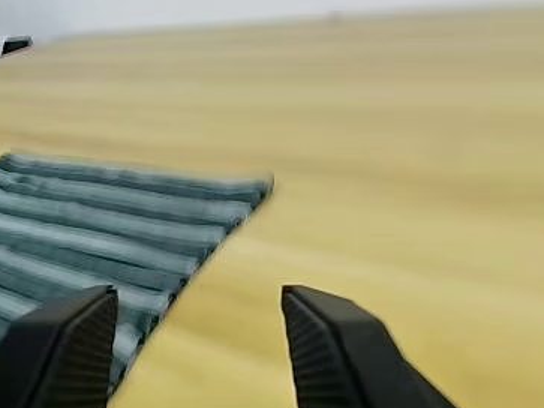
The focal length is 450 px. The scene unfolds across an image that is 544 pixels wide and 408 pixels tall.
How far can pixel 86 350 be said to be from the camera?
0.07 meters

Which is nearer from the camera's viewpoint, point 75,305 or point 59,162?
point 75,305

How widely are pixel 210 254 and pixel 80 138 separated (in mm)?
258

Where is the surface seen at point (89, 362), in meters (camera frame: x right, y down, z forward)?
(-0.032, 0.028, 0.075)

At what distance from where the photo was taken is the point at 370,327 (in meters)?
0.07

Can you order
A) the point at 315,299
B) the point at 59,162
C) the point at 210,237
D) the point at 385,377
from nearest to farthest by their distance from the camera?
the point at 385,377, the point at 315,299, the point at 210,237, the point at 59,162

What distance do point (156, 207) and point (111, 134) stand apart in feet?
0.56

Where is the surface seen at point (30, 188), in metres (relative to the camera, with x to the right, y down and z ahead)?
(-0.204, -0.015, 0.364)

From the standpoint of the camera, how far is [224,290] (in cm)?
23.9

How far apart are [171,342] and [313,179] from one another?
0.535 feet

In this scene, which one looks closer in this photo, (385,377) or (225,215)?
(385,377)

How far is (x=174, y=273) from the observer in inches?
9.96

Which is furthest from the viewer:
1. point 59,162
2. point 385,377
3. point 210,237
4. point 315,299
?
point 59,162

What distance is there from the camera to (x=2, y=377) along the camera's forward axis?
0.188 ft

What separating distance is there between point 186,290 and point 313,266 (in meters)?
0.07

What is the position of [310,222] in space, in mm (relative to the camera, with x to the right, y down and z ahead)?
(23, 12, 285)

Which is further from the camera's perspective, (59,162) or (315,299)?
(59,162)

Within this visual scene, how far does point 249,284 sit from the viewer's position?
0.24m

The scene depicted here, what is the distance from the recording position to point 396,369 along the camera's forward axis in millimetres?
67

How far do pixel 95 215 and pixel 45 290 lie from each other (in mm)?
79

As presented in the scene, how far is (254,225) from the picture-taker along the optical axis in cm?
28.7

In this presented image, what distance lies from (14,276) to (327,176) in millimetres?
219

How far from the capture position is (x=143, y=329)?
21.8cm
